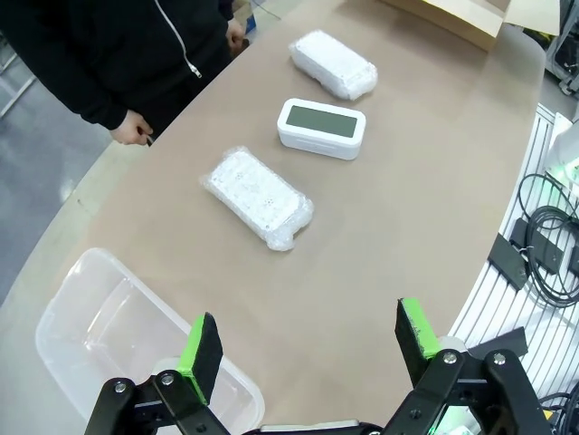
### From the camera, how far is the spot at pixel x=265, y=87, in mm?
586 millimetres.

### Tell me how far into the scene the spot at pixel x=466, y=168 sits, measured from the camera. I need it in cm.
50.3 centimetres.

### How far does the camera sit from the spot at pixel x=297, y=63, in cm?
57.9 centimetres.

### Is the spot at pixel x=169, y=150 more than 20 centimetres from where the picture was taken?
Yes.

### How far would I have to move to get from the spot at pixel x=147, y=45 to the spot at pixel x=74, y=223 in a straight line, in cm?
140.1 centimetres.

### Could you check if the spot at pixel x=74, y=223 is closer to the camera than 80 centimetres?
No.

